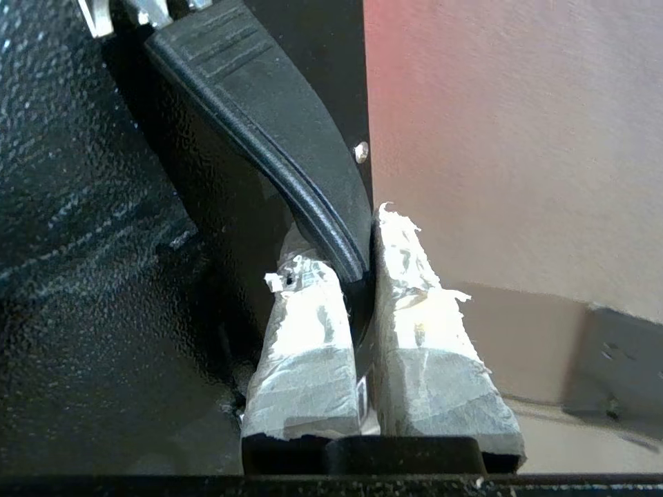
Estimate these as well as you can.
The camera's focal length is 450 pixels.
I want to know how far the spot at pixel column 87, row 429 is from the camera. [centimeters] 10.9 centimeters.
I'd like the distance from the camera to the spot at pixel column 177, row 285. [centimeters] 12.2 centimeters.
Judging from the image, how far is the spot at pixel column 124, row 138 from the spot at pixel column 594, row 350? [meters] 0.468 meters.
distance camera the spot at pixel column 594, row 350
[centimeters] 43.4 centimeters.
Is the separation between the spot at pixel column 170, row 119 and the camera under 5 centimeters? No.
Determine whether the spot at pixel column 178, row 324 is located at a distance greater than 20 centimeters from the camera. No.
